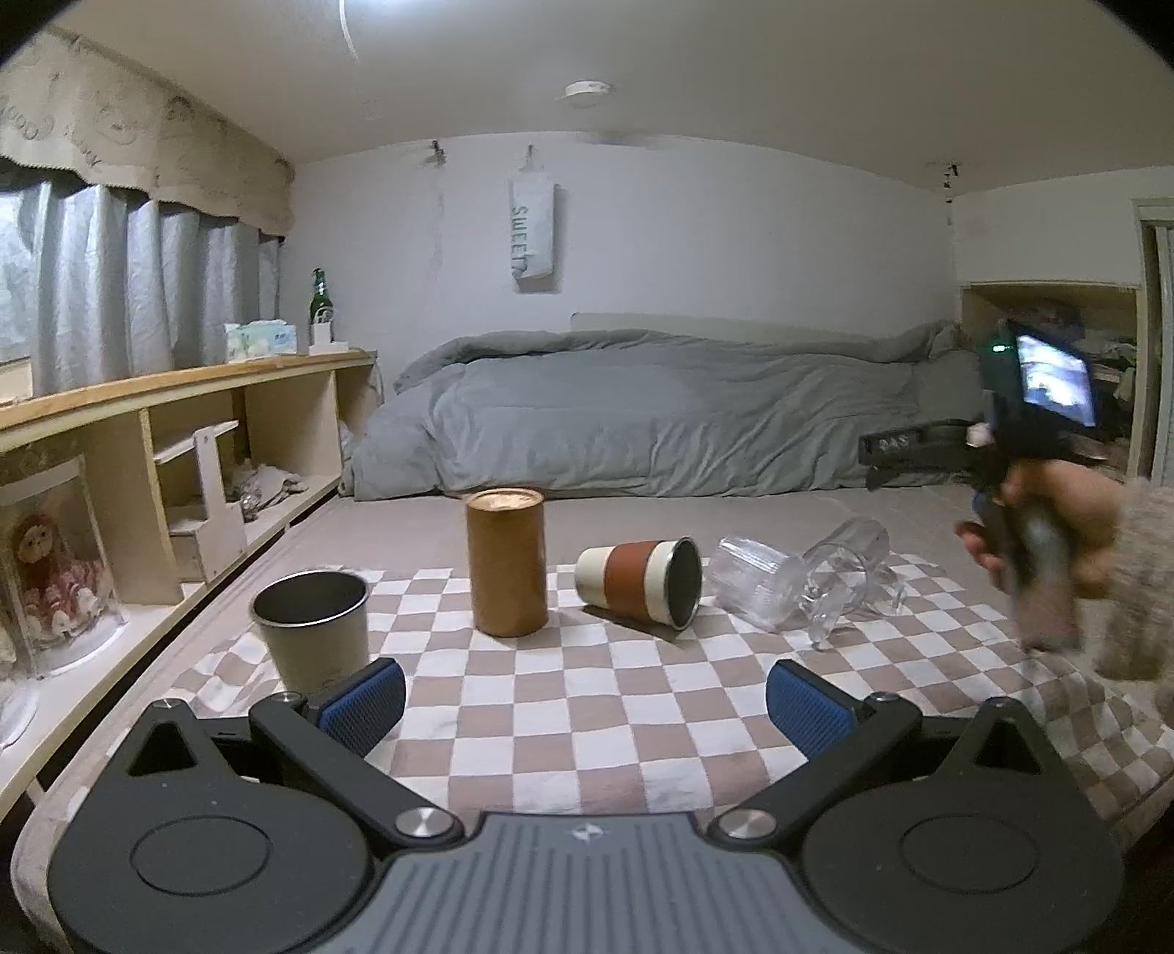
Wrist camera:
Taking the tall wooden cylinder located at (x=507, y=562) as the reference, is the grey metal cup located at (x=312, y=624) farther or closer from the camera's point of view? closer
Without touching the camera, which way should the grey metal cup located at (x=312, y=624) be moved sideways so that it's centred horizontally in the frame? right
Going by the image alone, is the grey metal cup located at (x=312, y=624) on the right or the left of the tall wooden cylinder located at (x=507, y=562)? left
